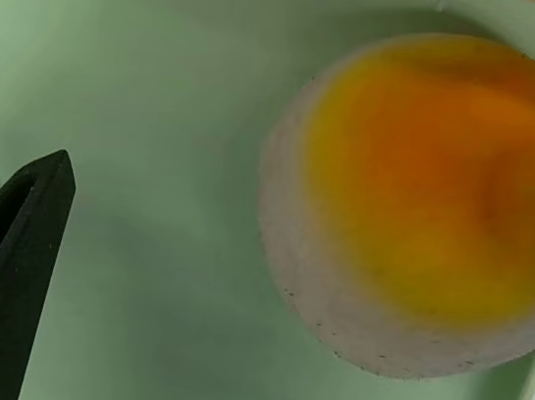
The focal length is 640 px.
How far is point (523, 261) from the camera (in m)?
0.12
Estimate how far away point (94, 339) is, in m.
0.16
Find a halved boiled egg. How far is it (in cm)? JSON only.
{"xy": [421, 244], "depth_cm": 11.5}
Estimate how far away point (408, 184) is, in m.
0.12
